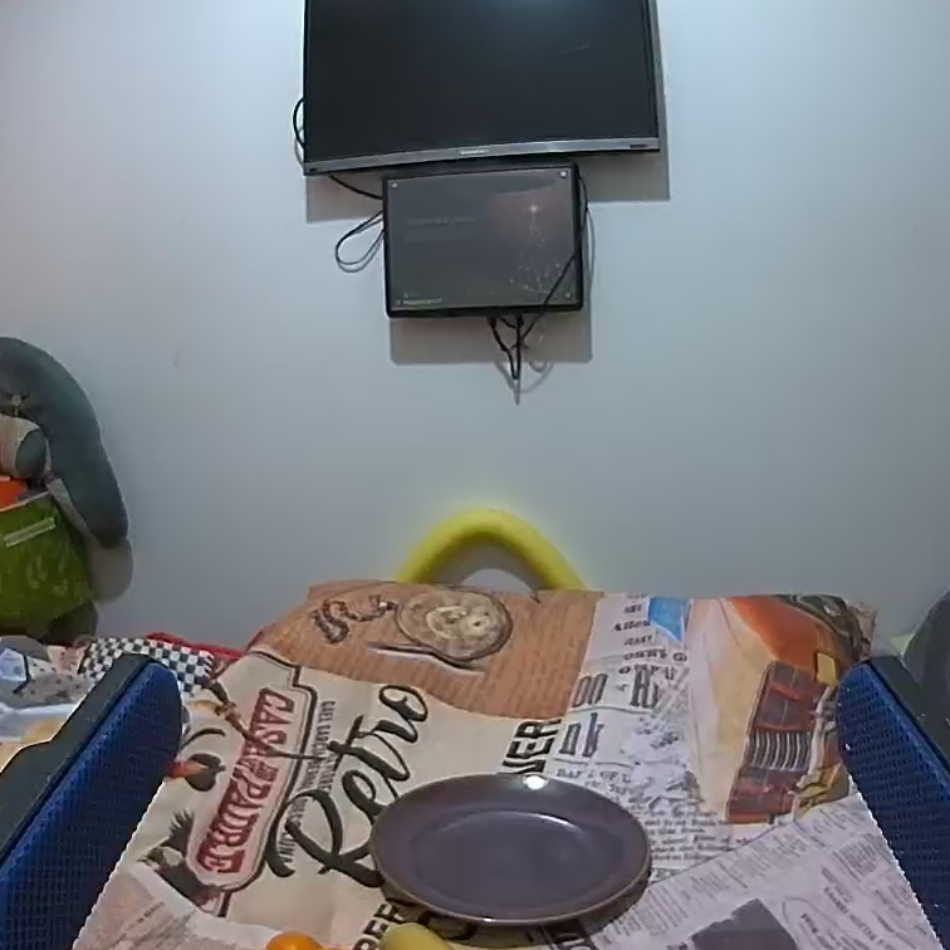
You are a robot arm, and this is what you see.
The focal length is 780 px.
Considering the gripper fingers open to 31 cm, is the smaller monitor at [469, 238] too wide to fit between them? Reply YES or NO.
YES.

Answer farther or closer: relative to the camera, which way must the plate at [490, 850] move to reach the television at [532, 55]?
Farther.

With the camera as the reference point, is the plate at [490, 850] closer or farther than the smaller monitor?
Closer.

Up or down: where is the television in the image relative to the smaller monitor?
Up.

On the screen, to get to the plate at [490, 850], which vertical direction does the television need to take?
Down.

